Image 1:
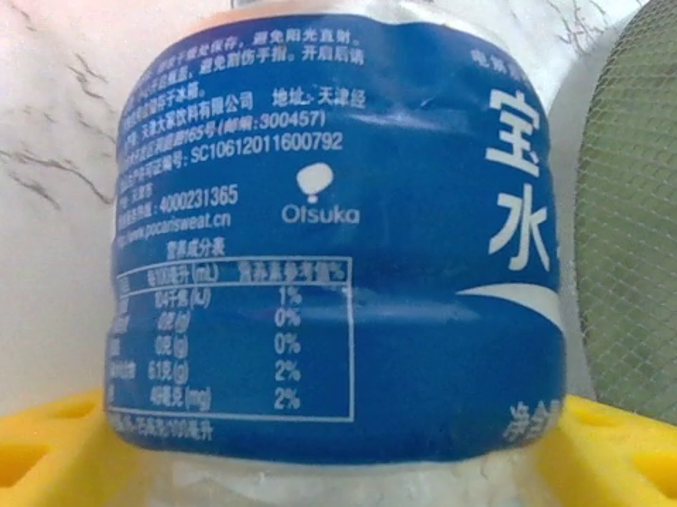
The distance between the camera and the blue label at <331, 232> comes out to 6.3 cm.
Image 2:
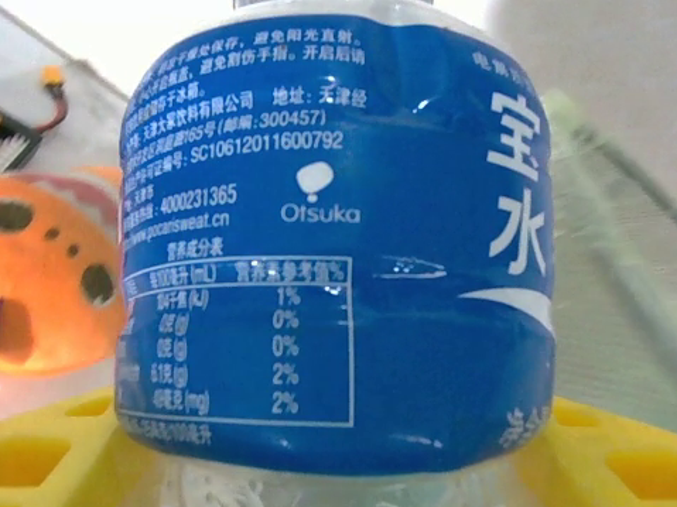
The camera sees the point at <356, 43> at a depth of 6.8 cm.
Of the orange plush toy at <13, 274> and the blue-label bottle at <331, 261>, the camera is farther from the orange plush toy.
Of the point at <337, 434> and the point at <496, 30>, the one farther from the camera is the point at <496, 30>.
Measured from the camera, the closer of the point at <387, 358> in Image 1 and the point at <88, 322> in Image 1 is the point at <387, 358> in Image 1.
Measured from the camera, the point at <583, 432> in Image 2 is 7.6 cm away.
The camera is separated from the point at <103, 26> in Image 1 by 10.7 cm.
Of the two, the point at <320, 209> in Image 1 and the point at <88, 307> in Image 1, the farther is the point at <88, 307> in Image 1.
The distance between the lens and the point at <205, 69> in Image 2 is 7.0 cm.
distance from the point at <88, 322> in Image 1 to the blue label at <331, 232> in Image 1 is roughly 5.8 cm
